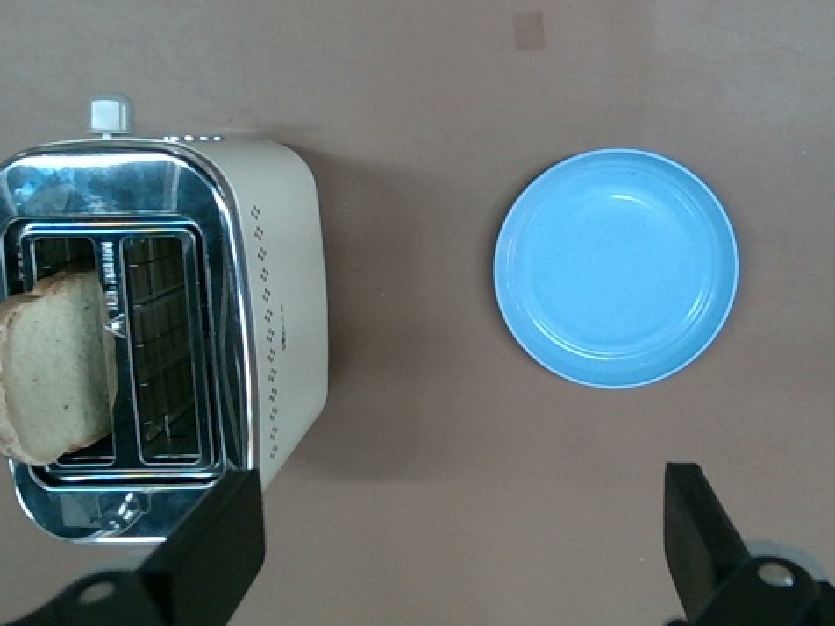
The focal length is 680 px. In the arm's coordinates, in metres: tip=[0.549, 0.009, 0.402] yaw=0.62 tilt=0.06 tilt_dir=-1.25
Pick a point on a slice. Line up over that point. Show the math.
Slice: at (42, 365)
Spot straight below the gripper: (506, 234)
Gap right in the picture ≈ -0.256 m
Gap up in the picture ≈ -0.040 m
Picture right, in the arm's axes = (cos(yaw), sin(yaw)) = (cos(0.62), sin(0.62)) = (0.814, 0.581)
Picture up, in the arm's axes = (-sin(yaw), cos(yaw)) = (-0.581, 0.814)
Move = gap right * picture right + gap up * picture up = -0.256 * (0.814, 0.581) + (-0.040) * (-0.581, 0.814) = (-0.185, -0.181) m
Goal = tip + move = (0.549, 0.009) + (-0.185, -0.181) = (0.364, -0.172) m
Length of the move = sqrt((-0.185)^2 + (-0.181)^2) = 0.259 m
Lined up before the move (within 0.02 m)? 0.259 >= 0.02, so no
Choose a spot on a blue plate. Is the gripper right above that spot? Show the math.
Blue plate: at (616, 260)
Spot straight below the gripper: (506, 234)
Gap right in the picture ≈ 0.091 m
Gap up in the picture ≈ -0.026 m
Picture right, in the arm's axes = (cos(yaw), sin(yaw)) = (cos(0.62), sin(0.62)) = (0.814, 0.581)
Picture up, in the arm's axes = (-sin(yaw), cos(yaw)) = (-0.581, 0.814)
Move = gap right * picture right + gap up * picture up = 0.091 * (0.814, 0.581) + (-0.026) * (-0.581, 0.814) = (0.089, 0.032) m
Goal = tip + move = (0.549, 0.009) + (0.089, 0.032) = (0.638, 0.041) m
Length of the move = sqrt(0.089^2 + 0.032^2) = 0.095 m
Lined up (within 0.02 m)? 0.095 >= 0.02, so no
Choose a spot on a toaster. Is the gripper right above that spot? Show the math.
Toaster: at (195, 230)
Spot straight below the gripper: (506, 234)
Gap right in the picture ≈ -0.173 m
Gap up in the picture ≈ 0.031 m
Picture right, in the arm's axes = (cos(yaw), sin(yaw)) = (cos(0.62), sin(0.62)) = (0.814, 0.581)
Picture up, in the arm's axes = (-sin(yaw), cos(yaw)) = (-0.581, 0.814)
Move = gap right * picture right + gap up * picture up = -0.173 * (0.814, 0.581) + 0.031 * (-0.581, 0.814) = (-0.159, -0.075) m
Goal = tip + move = (0.549, 0.009) + (-0.159, -0.075) = (0.390, -0.066) m
Length of the move = sqrt((-0.159)^2 + (-0.075)^2) = 0.176 m
Lined up (within 0.02 m)? 0.176 >= 0.02, so no
